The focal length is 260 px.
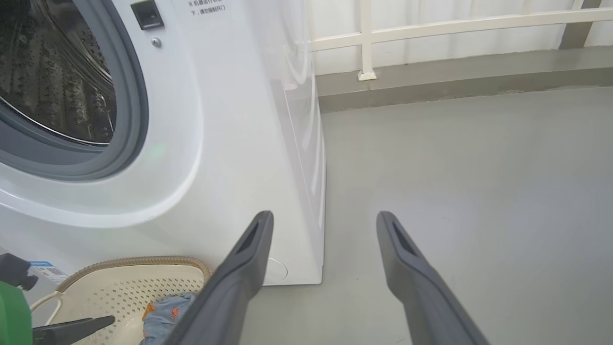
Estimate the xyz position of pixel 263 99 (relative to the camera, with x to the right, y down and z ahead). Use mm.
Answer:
(-39, -66, 239)

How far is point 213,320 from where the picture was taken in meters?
0.060

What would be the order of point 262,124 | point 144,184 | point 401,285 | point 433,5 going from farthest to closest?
point 433,5 → point 144,184 → point 262,124 → point 401,285

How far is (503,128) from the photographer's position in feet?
2.366

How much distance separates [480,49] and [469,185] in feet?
2.265

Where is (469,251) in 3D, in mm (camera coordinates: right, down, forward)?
(304, 148, 469)

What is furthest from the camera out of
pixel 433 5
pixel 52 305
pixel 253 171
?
pixel 433 5

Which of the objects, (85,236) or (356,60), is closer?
(85,236)

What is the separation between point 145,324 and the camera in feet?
1.453

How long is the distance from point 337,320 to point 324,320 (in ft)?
0.070

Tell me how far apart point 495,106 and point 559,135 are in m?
0.207

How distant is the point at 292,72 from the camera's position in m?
0.328

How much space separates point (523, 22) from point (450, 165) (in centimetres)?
62.2

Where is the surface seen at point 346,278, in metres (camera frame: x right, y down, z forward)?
(0.074, 0.195, 0.475)

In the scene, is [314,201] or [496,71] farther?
[496,71]

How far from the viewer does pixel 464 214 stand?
1.744 ft

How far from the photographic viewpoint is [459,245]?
0.483m

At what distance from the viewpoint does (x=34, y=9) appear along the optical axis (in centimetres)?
47.3

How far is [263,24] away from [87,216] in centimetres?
39.1

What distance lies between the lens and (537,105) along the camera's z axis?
77.9 centimetres

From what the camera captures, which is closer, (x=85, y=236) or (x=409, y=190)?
(x=85, y=236)

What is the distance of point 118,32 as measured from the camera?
231 millimetres

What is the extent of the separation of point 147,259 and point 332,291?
1.032 ft
